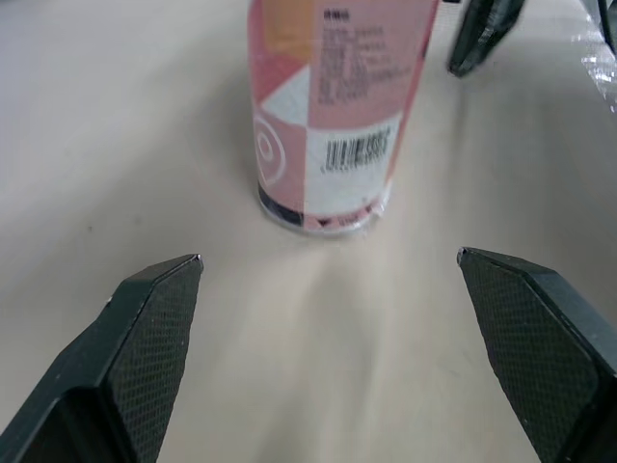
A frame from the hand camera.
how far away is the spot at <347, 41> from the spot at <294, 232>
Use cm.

7.8 centimeters

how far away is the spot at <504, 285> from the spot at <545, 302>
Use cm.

1.3 centimeters

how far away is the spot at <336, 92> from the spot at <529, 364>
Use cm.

8.4 centimeters

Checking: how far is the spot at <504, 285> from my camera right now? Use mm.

79 millimeters

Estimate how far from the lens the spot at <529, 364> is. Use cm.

7.1 centimeters

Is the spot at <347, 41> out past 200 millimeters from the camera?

no

